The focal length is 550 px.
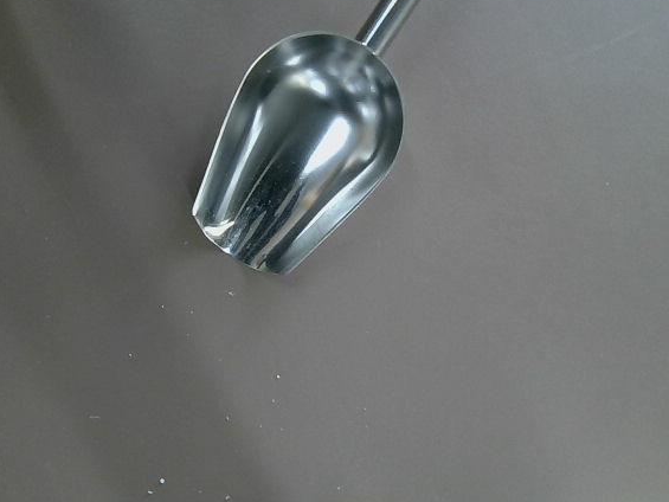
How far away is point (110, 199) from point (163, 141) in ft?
0.161

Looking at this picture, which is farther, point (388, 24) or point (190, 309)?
point (190, 309)

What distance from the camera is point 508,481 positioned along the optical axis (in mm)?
376

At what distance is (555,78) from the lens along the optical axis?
35.6cm

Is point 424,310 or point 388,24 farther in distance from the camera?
point 424,310

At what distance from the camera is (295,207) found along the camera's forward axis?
32.6 centimetres

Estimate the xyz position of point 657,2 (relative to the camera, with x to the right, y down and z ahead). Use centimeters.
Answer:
(21.0, -16.1, 35.7)

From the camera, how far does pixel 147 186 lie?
33.9 cm

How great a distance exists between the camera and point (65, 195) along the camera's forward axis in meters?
0.335

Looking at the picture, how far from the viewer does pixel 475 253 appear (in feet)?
1.185

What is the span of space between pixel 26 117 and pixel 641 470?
467mm

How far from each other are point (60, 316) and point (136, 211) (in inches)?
3.24

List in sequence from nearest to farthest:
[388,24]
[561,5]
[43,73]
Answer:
[388,24], [43,73], [561,5]

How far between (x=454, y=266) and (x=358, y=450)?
137mm

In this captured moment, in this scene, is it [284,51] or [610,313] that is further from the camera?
[610,313]

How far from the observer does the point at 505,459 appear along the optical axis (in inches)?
14.76

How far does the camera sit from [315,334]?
0.356 metres

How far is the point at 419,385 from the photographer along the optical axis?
36.5 centimetres

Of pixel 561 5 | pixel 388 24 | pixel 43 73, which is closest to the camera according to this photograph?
pixel 388 24

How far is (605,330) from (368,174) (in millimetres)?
198

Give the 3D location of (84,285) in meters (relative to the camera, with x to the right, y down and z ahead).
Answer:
(-0.157, 0.022, 0.341)

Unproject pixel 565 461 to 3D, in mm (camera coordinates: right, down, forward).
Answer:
(157, 143, 379)

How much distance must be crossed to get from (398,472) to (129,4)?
13.59 inches
